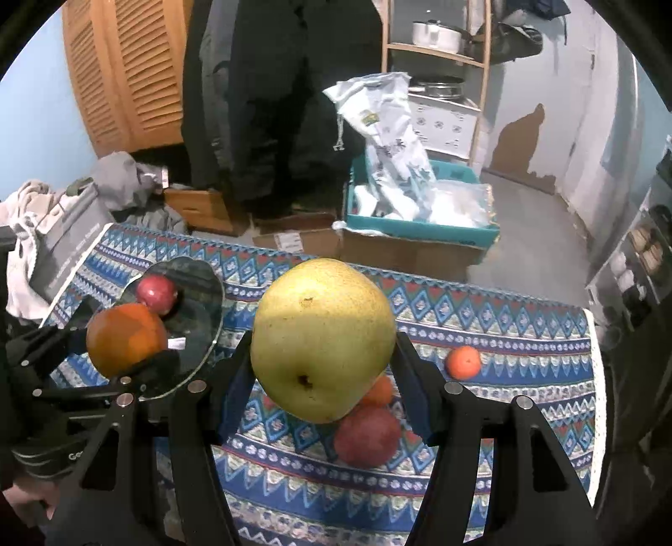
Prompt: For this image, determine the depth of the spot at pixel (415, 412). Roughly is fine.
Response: From where the picture was taken, the spot at pixel (415, 412) is about 75 mm away.

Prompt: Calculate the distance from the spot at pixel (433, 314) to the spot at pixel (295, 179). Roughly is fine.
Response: The straight-line distance between the spot at pixel (433, 314) and the spot at pixel (295, 179) is 536 mm.

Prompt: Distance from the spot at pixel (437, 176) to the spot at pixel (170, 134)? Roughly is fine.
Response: The spot at pixel (437, 176) lies at a distance from the spot at pixel (170, 134) of about 868 mm.

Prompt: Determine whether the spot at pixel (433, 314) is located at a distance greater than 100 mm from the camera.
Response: yep

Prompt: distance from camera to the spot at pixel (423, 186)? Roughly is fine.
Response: From the lens, the spot at pixel (423, 186) is about 548 mm away.

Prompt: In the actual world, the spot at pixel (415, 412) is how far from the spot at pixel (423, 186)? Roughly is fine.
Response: The segment joining the spot at pixel (415, 412) and the spot at pixel (423, 186) has a length of 568 mm.

